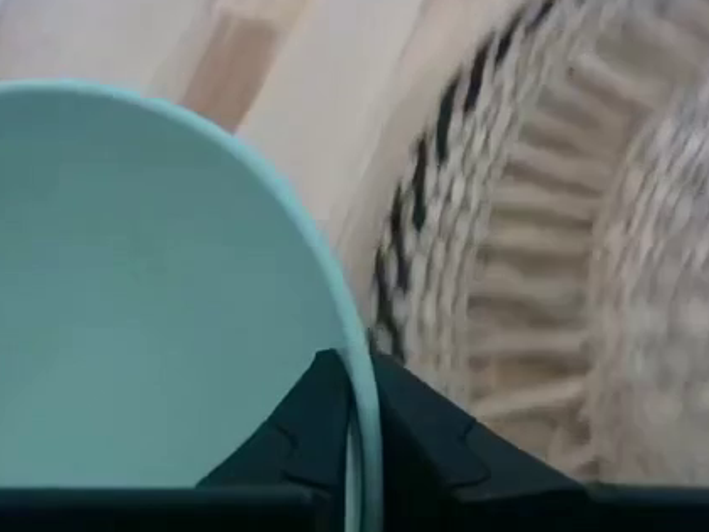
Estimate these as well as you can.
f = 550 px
What's nearer the camera in this picture, the spot at pixel <574, 385> or the spot at pixel <178, 424>? Reply in plain English.
Answer:
The nearer one is the spot at pixel <178, 424>.
Would you say the spot at pixel <162, 438> is behind the spot at pixel <341, 78>, depth-wise, from the camera's view? True or false?
Answer:
False
Range to the spot at pixel <115, 190>, in mm? Reply in plain English.
Answer:
Roughly 127 mm.
What's the camera's distance to the spot at pixel <605, 463>, in mm? Reply in plain English.
Answer:
Roughly 165 mm.
Find the depth of the spot at pixel <583, 389>. Answer in mm. Reply in plain English.
Answer:
174 mm from the camera.
